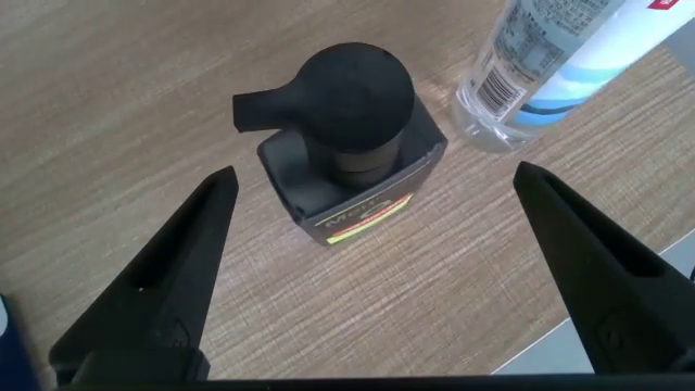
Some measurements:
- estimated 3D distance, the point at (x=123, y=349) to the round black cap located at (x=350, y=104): 6.9 cm
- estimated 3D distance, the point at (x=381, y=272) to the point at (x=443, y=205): 5.5 cm
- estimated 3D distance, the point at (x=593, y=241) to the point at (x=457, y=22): 21.1 cm
